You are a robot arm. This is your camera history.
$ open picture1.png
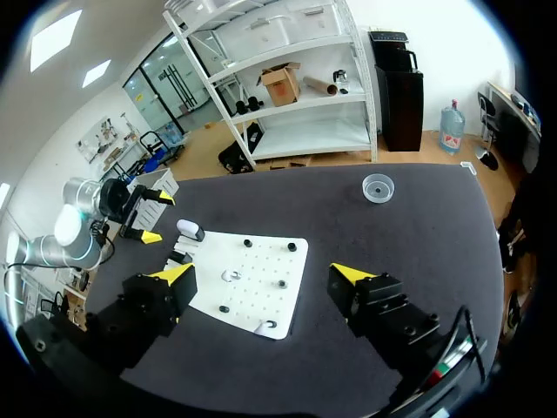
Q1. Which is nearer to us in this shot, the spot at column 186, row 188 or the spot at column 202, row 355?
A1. The spot at column 202, row 355

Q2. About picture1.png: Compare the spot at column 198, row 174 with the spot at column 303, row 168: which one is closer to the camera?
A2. The spot at column 303, row 168

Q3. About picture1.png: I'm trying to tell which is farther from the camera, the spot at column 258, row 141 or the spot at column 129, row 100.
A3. The spot at column 129, row 100

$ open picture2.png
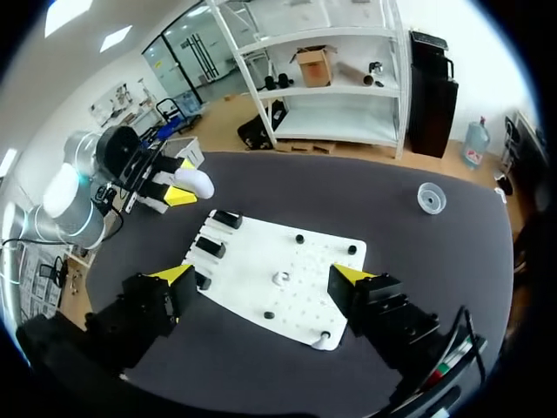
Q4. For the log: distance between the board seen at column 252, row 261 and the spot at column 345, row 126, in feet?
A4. 4.9 feet

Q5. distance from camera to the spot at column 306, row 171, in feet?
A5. 1.2 feet

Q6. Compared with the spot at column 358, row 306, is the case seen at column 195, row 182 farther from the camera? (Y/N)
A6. Y

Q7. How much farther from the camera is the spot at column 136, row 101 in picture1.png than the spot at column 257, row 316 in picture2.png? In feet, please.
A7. 10.0 feet

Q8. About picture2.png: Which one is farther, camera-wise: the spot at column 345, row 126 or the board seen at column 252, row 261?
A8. The spot at column 345, row 126

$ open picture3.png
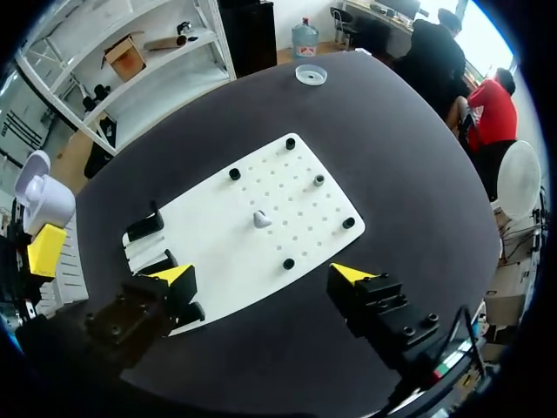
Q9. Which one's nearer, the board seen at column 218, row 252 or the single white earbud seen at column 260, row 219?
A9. The single white earbud

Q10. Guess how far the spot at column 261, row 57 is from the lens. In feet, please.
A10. 3.9 feet

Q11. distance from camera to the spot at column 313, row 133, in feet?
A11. 0.8 feet

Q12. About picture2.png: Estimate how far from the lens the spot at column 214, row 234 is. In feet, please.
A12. 1.1 feet

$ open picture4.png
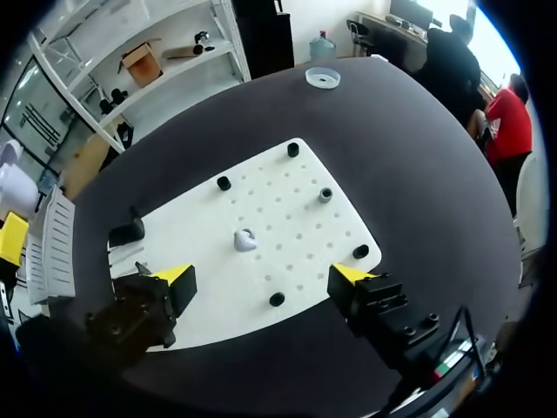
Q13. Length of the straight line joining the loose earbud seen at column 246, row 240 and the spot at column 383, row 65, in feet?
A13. 1.6 feet

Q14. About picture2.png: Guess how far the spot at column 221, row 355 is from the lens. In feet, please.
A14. 0.7 feet

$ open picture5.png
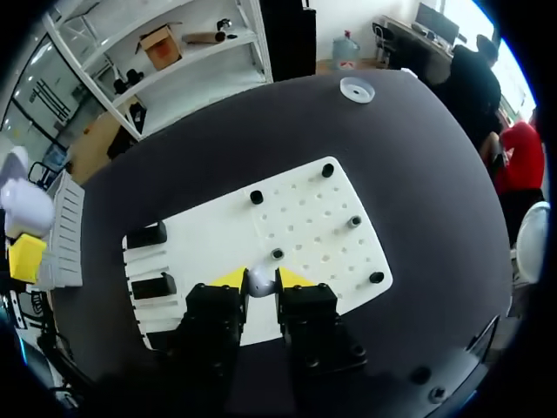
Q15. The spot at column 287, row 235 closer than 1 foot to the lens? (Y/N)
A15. Y

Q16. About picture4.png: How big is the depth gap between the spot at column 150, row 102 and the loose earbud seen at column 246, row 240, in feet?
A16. 3.9 feet

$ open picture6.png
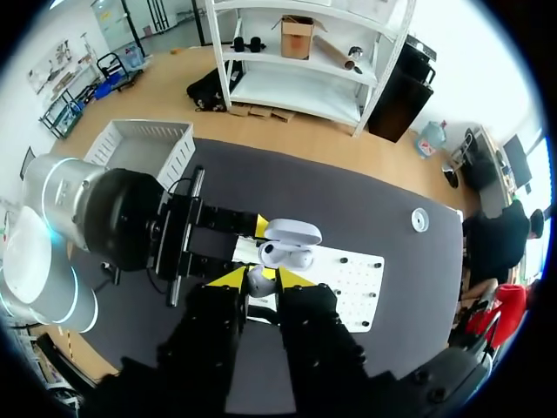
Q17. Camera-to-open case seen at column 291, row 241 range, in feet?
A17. 0.5 feet

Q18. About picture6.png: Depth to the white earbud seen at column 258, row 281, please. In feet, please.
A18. 0.3 feet

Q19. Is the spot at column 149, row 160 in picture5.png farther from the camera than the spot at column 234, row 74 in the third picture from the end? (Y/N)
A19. N

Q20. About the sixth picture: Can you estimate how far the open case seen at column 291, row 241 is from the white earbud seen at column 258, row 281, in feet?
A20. 0.2 feet

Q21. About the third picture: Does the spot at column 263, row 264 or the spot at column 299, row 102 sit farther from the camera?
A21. The spot at column 299, row 102

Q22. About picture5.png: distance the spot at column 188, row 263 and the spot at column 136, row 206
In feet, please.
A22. 0.4 feet

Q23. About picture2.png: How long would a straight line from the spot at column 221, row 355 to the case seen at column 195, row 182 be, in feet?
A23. 0.8 feet

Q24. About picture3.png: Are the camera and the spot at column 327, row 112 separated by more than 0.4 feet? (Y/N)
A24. Y

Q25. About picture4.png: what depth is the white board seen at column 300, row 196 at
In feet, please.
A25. 0.6 feet

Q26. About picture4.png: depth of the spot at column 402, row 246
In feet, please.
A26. 0.5 feet

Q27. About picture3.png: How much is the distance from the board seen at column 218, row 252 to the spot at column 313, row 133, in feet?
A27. 0.7 feet

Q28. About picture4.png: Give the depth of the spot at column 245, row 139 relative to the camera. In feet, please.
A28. 0.7 feet

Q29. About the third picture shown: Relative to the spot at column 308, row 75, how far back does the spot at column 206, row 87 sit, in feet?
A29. 2.9 feet

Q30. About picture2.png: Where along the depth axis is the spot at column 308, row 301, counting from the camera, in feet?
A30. 0.7 feet

